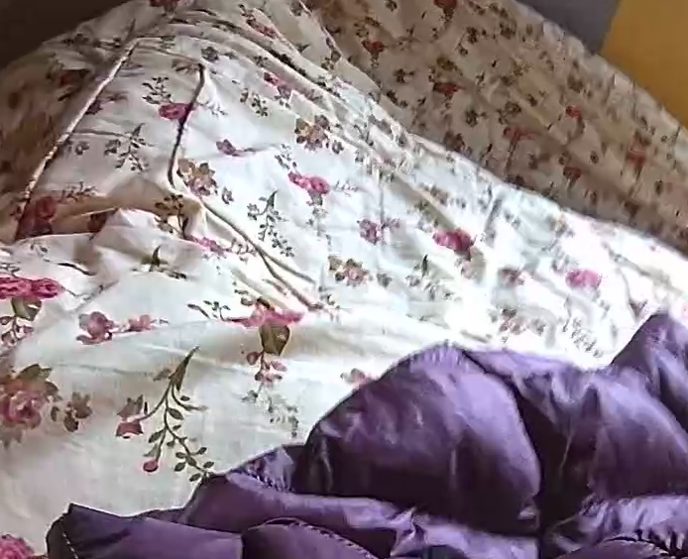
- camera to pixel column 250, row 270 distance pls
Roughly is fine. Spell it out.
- thirty centimetres
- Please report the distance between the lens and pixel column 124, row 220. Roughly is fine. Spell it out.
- twenty-eight centimetres
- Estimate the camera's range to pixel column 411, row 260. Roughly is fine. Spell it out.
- thirty-seven centimetres
